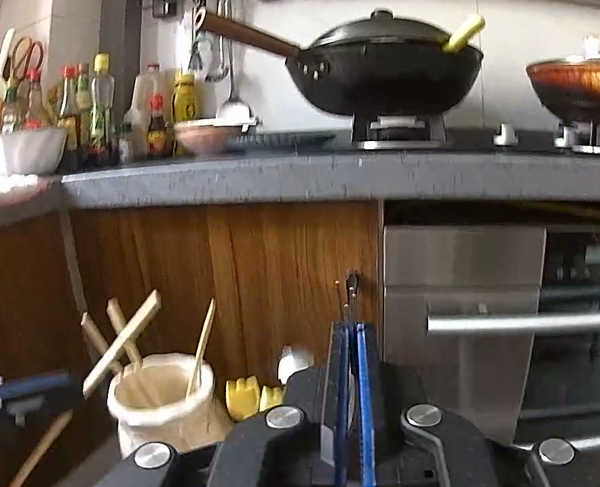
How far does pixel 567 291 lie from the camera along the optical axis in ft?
1.48

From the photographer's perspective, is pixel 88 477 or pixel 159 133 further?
pixel 159 133

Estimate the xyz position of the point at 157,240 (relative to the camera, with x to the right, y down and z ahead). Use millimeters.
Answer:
(-199, -4, 558)

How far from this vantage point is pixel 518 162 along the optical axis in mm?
403

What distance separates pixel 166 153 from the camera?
978 millimetres

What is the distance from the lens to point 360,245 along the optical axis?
1.628 feet

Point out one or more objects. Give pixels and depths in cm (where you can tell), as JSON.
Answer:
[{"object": "holder", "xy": [157, 407]}, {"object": "counter", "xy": [422, 180], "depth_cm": 43.2}, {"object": "steel oven", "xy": [565, 333]}]

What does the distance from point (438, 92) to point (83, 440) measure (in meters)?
0.84

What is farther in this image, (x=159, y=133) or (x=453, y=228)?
(x=159, y=133)

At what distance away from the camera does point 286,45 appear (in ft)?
1.84

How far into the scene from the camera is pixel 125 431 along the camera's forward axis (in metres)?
0.26

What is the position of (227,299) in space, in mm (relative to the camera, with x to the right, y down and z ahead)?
(-99, 75, 556)

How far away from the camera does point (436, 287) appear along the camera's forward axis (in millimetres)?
488

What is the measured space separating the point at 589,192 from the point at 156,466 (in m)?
0.49

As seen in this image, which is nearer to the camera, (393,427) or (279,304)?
(393,427)

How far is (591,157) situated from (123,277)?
2.158 ft

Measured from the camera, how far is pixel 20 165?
642mm

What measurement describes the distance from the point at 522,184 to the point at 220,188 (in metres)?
0.34
